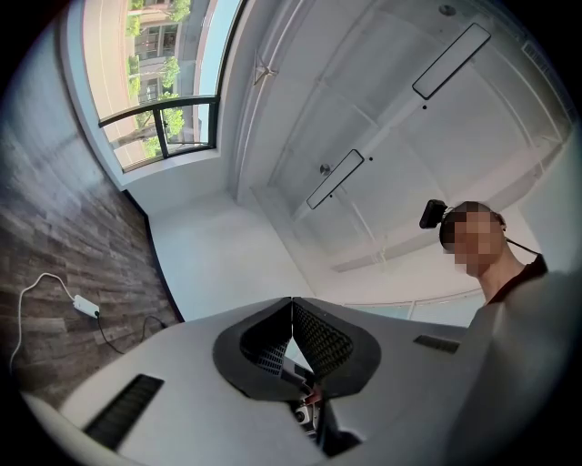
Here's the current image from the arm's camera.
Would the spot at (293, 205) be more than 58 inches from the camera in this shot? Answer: yep
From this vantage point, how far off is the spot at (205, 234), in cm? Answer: 231.9 centimeters
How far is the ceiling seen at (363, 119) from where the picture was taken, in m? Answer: 1.479 meters
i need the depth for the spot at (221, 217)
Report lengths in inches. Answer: 101.3 inches
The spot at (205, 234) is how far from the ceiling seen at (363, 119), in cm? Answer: 318.7 centimeters
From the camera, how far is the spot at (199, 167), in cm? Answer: 188.2 centimeters
